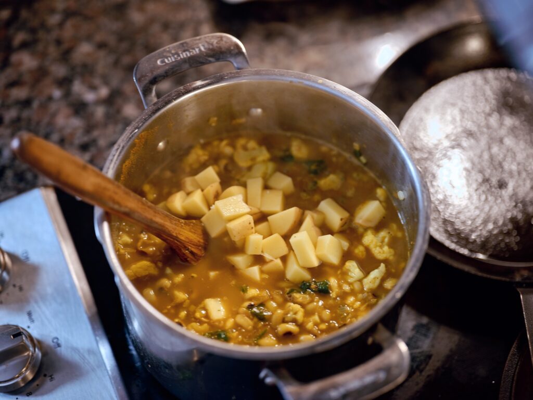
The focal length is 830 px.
The pot rim is it farther from camera than the cauliflower floret at x=249, y=152? Write 1 for yes and 0 for no. Answer: 0
How far away does the diced potato cube at x=304, y=249 sit from the point where this was shot, in inches? Answer in a sentence. Answer: The camera sees the diced potato cube at x=304, y=249 at a depth of 26.1 inches.
Between the diced potato cube at x=304, y=249 and the cauliflower floret at x=249, y=152, what's the distance, in inches? Answer in a sentence. Answer: The direct distance between the diced potato cube at x=304, y=249 and the cauliflower floret at x=249, y=152 works out to 4.9 inches.
Not the pixel distance, the real one: how far is the wooden spoon at x=110, y=195 from the pot rim at x=283, y=349, in inches? Answer in a sentence. Answer: The segment joining the wooden spoon at x=110, y=195 and the pot rim at x=283, y=349 has a length of 6.2 inches.
